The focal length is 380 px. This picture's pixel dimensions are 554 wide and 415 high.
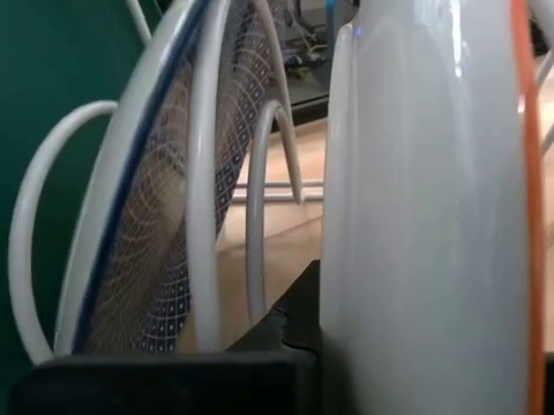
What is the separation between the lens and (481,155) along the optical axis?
5.2cm

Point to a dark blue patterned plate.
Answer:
[156, 231]

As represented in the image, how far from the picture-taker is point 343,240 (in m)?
0.069

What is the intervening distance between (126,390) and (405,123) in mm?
52

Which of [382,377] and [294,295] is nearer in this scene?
[382,377]

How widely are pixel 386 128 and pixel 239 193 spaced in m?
0.268

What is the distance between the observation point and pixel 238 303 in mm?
246

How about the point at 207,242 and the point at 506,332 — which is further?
the point at 207,242

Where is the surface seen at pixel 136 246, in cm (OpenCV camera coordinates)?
(-4.0, 1.1, 11.1)

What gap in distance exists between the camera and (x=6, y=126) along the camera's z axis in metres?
0.158

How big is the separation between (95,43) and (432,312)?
0.659 feet

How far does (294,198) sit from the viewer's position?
0.308 metres

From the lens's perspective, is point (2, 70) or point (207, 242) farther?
point (2, 70)

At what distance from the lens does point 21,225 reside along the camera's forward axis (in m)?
0.126

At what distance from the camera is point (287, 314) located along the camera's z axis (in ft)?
0.233

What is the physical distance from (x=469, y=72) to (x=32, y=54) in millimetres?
175

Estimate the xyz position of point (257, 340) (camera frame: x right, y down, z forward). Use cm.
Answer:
(-0.3, 2.2, 6.1)

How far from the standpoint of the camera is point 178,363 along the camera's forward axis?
0.035 m
